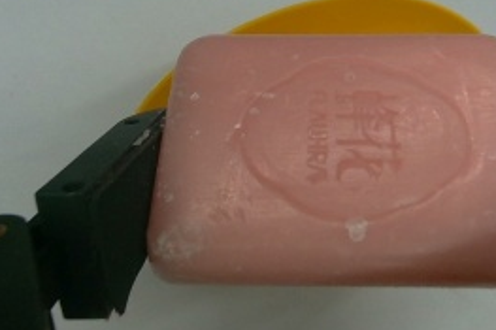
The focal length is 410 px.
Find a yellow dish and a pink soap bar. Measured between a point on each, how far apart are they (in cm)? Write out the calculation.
Yellow dish: at (344, 14), depth: about 13.8 cm
Pink soap bar: at (353, 165), depth: about 7.4 cm
Difference across the image: about 4.2 cm
Depth difference = 13.8 - 7.4 = 6.4 cm
Straight-line distance = sqrt(difference across the image^2 + depth difference^2) = sqrt(4.2^2 + 6.4^2) = 7.7 cm
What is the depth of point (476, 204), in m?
0.072
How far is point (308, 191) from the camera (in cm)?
7.3
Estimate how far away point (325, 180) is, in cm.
7.3
